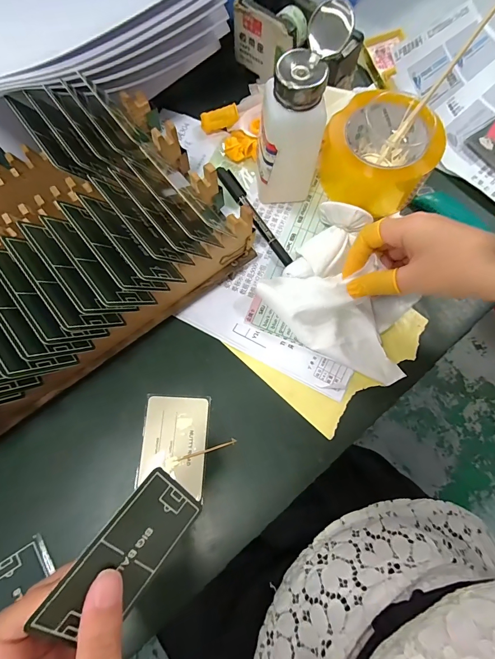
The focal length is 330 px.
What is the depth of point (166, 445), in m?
0.287
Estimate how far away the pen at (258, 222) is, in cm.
34.9
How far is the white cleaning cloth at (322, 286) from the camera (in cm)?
30.8
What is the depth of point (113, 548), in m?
0.176
